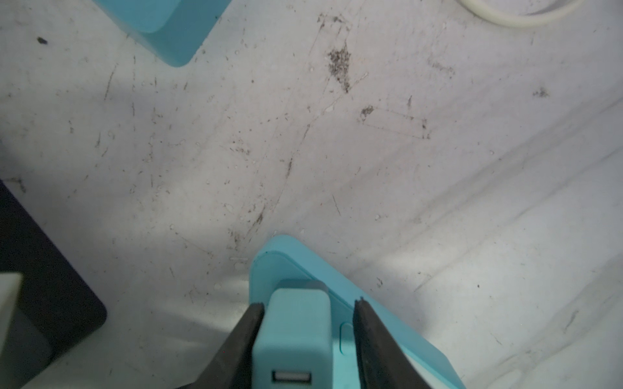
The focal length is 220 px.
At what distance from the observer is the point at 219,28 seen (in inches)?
5.44

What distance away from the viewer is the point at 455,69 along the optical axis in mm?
157

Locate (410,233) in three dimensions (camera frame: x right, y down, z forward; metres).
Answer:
(0.073, 0.030, 0.157)

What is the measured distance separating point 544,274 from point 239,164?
242mm

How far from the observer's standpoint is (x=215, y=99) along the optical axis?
13.9cm

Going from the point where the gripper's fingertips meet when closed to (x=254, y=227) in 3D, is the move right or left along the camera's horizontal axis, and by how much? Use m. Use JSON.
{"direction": "left", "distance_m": 0.034}

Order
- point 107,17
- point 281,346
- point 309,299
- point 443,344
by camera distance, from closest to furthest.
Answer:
point 281,346 < point 309,299 < point 107,17 < point 443,344

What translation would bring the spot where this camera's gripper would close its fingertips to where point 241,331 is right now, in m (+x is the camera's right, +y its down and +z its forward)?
(-0.022, -0.004, -0.018)

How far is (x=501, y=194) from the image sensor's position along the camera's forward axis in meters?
0.164

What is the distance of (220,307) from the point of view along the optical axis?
143mm

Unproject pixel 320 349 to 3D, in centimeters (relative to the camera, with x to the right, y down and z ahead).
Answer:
(0.4, 4.7, 6.8)

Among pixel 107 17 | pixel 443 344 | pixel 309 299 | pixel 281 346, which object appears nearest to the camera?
pixel 281 346

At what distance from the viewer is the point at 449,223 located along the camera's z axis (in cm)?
16.0

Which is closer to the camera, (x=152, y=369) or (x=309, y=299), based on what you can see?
(x=309, y=299)

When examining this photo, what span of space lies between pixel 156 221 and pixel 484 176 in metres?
0.228

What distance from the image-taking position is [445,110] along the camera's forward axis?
0.157 meters

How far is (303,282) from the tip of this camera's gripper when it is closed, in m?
0.017

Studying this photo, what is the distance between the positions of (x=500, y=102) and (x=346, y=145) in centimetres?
12.1

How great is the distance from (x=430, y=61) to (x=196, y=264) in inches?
8.07

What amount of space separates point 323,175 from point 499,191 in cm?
13.4

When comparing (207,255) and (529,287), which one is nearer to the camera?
(207,255)

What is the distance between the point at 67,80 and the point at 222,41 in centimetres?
9.3

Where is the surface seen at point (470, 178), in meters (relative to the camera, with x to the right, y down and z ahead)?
(0.120, -0.007, 0.161)

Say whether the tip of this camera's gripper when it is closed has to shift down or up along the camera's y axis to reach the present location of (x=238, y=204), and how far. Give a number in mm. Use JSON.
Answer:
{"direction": "up", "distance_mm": 41}

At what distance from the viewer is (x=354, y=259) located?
0.499 ft

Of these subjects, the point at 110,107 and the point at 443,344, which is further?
the point at 443,344

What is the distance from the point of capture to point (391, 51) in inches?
5.97
